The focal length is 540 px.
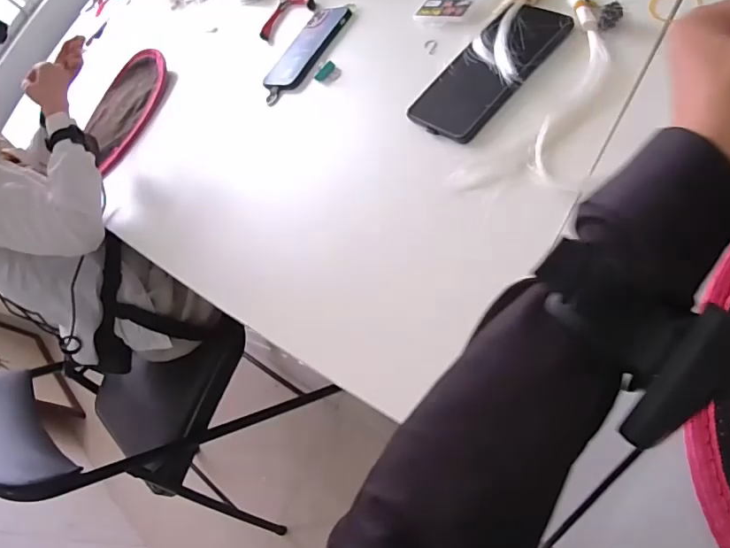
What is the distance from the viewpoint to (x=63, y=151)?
677 mm

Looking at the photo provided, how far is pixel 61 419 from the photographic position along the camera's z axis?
74.62 inches

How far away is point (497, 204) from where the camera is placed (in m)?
0.392

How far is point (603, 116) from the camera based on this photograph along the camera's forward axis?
374mm

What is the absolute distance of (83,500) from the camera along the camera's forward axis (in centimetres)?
148.5

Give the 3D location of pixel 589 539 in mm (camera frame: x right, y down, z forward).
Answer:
(121, 148, 257)

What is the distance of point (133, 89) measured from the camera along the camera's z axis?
0.910 metres

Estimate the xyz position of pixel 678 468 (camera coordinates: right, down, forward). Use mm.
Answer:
(170, 106, 248)

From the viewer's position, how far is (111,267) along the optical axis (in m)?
0.907

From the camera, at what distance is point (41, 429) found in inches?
36.53

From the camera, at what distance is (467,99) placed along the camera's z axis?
1.464 feet

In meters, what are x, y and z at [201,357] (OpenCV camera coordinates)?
(-0.326, 0.156, 1.027)
